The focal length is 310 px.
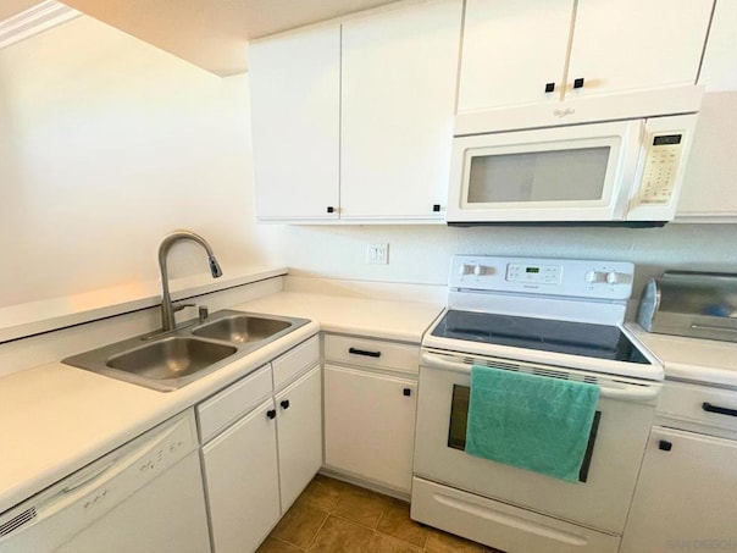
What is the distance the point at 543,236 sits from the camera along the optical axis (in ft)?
4.97

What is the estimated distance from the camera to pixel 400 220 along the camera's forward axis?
1452 mm

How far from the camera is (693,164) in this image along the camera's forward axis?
3.58 ft

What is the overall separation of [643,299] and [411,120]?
50.4 inches

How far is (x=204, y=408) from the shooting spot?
911mm

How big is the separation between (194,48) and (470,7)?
1.35 metres

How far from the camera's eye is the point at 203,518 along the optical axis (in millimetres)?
953

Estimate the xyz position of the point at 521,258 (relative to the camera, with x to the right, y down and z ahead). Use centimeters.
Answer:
(74, -9, 149)

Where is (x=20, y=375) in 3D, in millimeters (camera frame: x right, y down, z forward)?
(-1042, 296, 930)

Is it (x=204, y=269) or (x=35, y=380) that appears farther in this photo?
(x=204, y=269)

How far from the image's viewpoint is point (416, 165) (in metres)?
1.37

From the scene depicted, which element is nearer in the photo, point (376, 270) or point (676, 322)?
point (676, 322)

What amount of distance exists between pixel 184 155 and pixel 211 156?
247 mm

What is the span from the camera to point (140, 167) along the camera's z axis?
2.35m

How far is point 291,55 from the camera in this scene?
4.90 feet

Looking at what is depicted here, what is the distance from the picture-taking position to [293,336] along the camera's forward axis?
1285 millimetres

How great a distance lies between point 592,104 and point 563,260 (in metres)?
0.65

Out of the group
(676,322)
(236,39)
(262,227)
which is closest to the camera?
(676,322)

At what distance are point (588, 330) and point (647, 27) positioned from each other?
1.09 m

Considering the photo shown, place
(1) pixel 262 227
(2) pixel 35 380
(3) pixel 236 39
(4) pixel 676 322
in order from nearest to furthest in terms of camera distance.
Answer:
1. (2) pixel 35 380
2. (4) pixel 676 322
3. (3) pixel 236 39
4. (1) pixel 262 227

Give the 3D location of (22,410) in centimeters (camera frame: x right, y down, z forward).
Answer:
(-85, 33, 76)

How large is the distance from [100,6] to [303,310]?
151 cm
